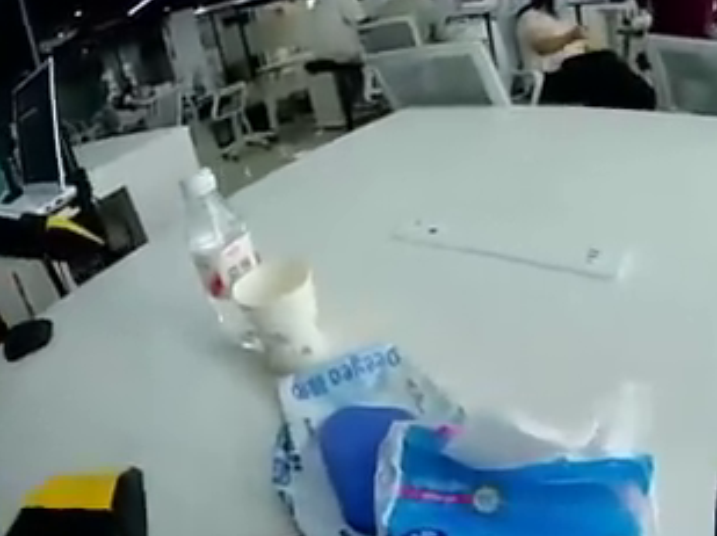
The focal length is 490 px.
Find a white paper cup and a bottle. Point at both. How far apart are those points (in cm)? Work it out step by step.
White paper cup: pixel (277, 293), depth ≈ 41.4 cm
Bottle: pixel (221, 242), depth ≈ 41.1 cm
Difference across the image ≈ 6.9 cm
Depth difference = 41.4 − 41.1 = 0.3 cm
Distance = √(difference across the image² + depth difference²) = √(6.9² + 0.3²) = 6.9 cm
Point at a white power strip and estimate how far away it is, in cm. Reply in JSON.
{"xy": [541, 249], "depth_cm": 52.5}
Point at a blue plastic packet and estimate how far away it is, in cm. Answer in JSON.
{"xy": [560, 520], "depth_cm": 20.7}
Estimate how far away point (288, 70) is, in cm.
446.0
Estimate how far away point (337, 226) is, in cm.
68.2
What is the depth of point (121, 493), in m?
0.077
